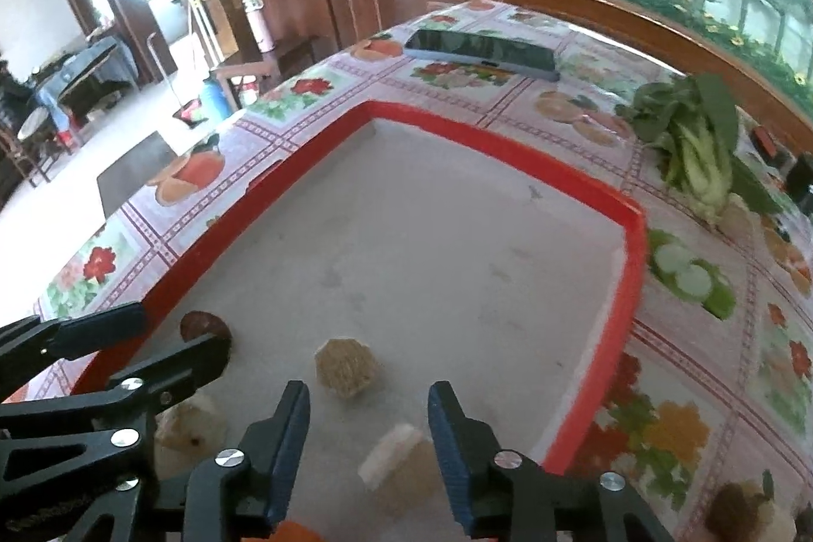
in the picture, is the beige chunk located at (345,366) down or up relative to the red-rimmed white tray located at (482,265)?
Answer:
down
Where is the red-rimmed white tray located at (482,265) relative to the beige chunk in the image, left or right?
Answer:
right
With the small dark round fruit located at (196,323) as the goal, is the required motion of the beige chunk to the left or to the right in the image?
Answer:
left
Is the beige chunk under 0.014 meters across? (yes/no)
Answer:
no
